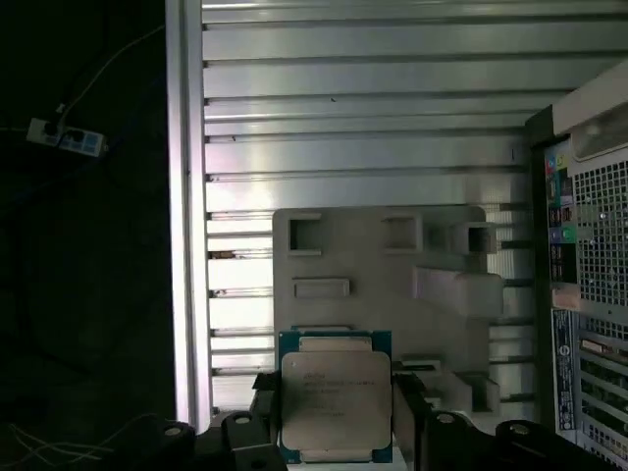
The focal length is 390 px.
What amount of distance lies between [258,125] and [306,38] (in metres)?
0.105

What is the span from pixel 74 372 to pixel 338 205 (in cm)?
119.5

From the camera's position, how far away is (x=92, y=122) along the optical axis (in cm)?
121.5

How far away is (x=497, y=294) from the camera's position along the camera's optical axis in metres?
0.254

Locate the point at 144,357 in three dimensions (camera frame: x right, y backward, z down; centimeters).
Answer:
(-52.6, -119.9, 36.5)

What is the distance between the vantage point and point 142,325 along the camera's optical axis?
1.200 m

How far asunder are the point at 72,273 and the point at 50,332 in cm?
19.5

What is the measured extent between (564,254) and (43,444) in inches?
59.33

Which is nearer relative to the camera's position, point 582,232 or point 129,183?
point 582,232

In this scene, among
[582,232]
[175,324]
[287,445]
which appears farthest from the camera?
[175,324]

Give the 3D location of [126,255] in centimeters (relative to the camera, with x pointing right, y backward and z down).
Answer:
(-58.4, -120.1, 4.8)

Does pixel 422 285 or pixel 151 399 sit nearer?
pixel 422 285

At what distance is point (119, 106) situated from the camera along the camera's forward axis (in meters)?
1.219

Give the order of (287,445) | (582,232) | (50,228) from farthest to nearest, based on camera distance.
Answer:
(50,228), (582,232), (287,445)

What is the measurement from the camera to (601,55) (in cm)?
40.7

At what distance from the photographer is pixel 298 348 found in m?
0.147

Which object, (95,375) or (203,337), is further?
(95,375)

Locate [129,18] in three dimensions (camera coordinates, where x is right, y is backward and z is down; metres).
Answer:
(-0.592, -1.229, -0.712)

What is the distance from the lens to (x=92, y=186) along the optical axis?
120.1 centimetres

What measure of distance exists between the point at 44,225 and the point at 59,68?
504 mm

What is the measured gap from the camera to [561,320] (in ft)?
1.239

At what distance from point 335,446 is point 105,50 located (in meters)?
1.448

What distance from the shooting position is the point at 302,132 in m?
0.403
